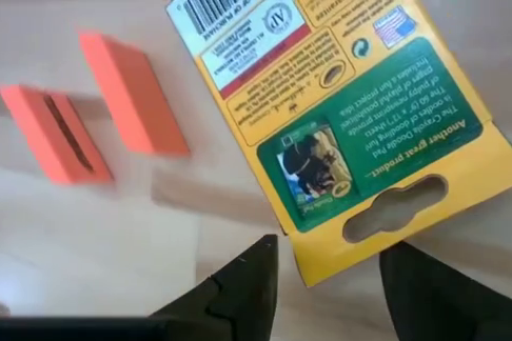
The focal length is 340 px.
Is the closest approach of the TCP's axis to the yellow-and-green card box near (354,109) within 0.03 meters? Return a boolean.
False
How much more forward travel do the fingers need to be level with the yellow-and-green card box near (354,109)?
8 millimeters
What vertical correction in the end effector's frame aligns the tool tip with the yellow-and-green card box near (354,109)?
42 millimeters up
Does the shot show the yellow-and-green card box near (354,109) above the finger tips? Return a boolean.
True
